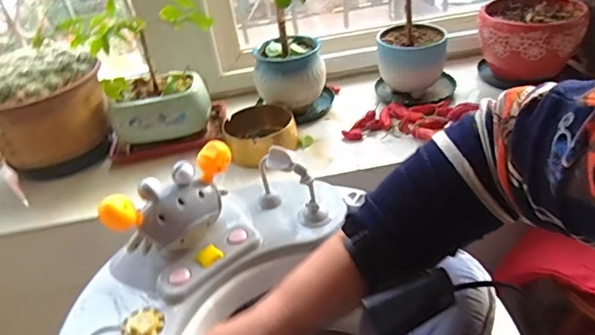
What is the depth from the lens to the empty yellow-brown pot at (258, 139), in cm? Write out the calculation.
Edge pixels: (227, 144), (294, 117)
Actual size across the line of sight ~ 13.9 cm
Apparent size = sqrt((294 - 227)**2 + (144 - 117)**2) = 72 px
Focal length ~ 470 px
Depth = focal length * actual size / apparent size = 470 * 13.9 / 72 = 90.7 cm
